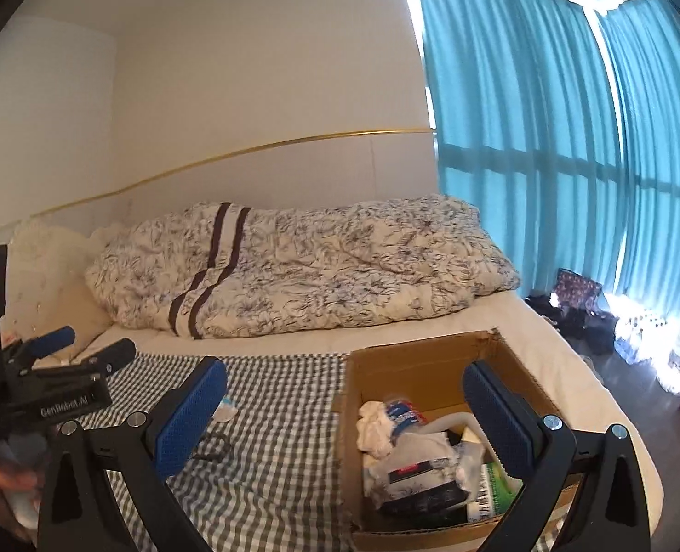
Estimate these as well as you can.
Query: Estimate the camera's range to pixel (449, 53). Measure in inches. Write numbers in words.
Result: Forty-four inches
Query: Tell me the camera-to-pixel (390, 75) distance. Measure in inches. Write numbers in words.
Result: Forty-six inches
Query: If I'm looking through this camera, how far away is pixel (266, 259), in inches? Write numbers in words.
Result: Forty-two inches
